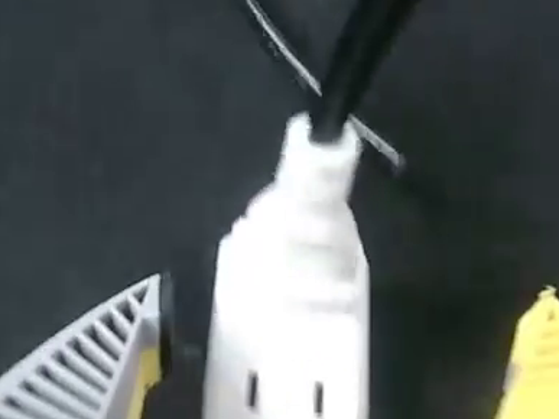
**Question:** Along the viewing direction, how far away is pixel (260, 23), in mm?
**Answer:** approx. 186 mm

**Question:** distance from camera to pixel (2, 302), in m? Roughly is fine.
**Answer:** approx. 0.15 m

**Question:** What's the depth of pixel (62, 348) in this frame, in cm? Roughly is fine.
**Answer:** approx. 10 cm

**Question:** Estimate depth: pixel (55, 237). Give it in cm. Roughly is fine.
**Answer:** approx. 16 cm

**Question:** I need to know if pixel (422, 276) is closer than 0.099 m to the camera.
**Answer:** no

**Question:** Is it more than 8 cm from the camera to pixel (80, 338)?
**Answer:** yes

